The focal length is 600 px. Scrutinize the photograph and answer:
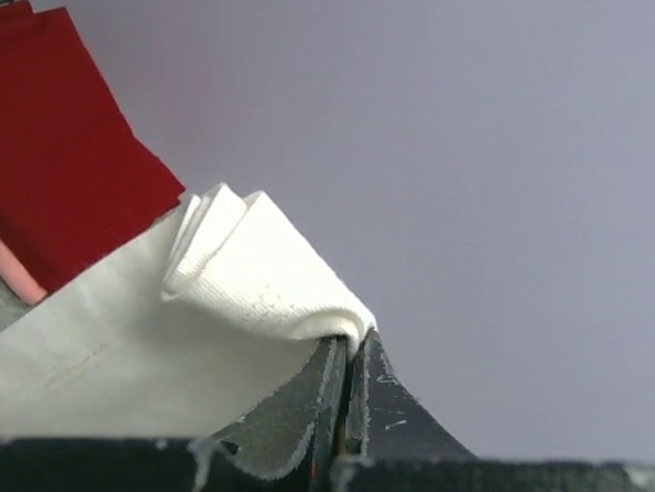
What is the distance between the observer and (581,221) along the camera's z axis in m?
0.665

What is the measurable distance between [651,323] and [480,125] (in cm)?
33.6

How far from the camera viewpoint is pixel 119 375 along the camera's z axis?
18.3cm

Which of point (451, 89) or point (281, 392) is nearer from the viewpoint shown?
point (281, 392)

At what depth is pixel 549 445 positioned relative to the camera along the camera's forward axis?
872mm

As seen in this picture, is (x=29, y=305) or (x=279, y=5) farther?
(x=279, y=5)

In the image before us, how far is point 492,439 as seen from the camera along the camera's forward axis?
89.5cm

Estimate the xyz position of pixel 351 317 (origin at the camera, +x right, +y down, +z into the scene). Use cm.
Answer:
(0.6, 1.9, 15.4)

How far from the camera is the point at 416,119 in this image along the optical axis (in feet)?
2.155

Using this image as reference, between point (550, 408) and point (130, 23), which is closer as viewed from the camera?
point (130, 23)

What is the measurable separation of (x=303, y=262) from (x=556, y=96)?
0.525m

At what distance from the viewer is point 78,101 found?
25.49 inches

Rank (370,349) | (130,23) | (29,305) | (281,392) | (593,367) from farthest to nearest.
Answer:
(593,367) > (130,23) > (29,305) > (370,349) > (281,392)

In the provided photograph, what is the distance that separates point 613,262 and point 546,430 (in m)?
0.310

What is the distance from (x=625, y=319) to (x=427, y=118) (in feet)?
1.170

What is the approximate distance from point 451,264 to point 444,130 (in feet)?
0.585

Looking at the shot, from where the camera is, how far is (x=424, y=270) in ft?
2.498

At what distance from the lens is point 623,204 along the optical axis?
0.639m

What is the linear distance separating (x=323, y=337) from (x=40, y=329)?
0.298ft

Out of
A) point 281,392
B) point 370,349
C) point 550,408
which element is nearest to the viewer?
point 281,392

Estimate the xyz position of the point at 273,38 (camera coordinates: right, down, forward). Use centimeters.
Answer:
(-5.7, -22.2, 65.6)

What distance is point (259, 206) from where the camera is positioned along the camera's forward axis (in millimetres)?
163

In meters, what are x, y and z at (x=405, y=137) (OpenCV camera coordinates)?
(0.089, -0.122, 0.673)
